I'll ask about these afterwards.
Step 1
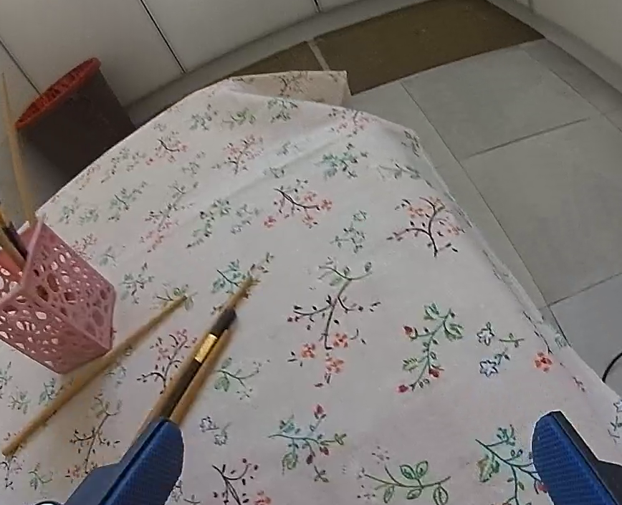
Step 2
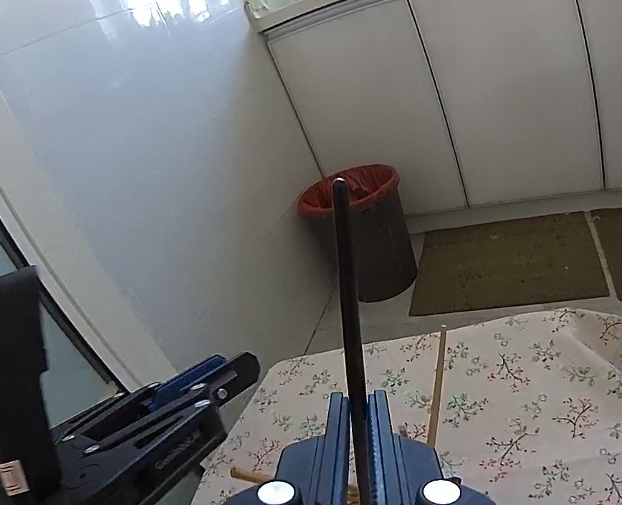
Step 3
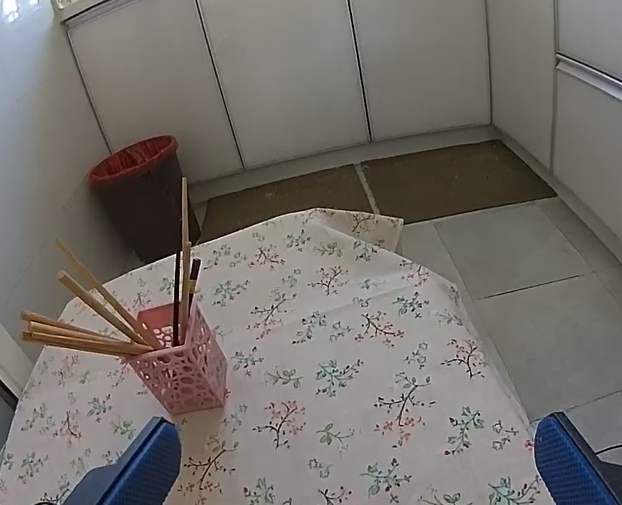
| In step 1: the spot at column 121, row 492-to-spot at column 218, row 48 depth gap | 1.042 m |
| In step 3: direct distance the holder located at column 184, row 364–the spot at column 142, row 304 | 0.253 m |
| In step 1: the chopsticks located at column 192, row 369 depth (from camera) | 0.275 m |
